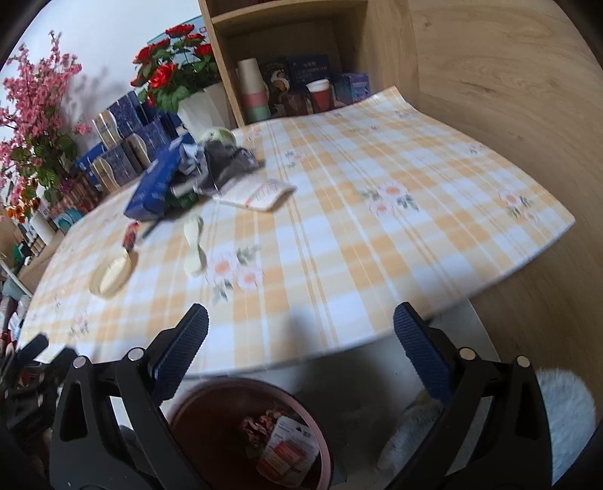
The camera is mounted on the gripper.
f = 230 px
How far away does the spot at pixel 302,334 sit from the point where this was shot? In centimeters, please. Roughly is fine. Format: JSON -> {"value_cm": 16}
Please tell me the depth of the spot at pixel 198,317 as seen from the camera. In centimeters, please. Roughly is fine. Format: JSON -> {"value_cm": 9}
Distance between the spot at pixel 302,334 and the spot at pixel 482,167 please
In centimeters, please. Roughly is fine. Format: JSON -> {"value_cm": 35}
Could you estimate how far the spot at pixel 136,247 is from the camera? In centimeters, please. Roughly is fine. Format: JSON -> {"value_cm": 30}
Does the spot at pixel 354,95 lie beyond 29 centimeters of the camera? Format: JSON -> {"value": true}
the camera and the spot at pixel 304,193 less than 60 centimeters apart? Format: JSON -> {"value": true}
